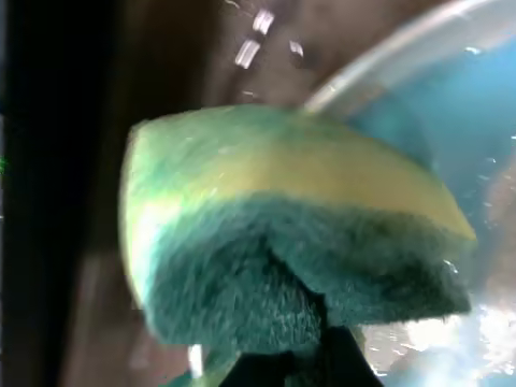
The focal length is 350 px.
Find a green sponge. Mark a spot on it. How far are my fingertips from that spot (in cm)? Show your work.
Where the fingertips would meet: at (302, 318), depth ≈ 9.5 cm
Green sponge: at (284, 227), depth ≈ 6.6 cm
Forward = object depth - fingertip depth = 6.6 - 9.5 = -2.9 cm
Right of the fingertips ≈ -0.3 cm
Down from the fingertips ≈ -2.8 cm
Distance = √(forward² + right² + down²) = √((-2.9)² + (-0.3)² + (-2.8)²) = 4.0 cm
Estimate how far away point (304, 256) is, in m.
0.068
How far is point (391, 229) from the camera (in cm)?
7.0
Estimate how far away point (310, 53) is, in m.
0.079
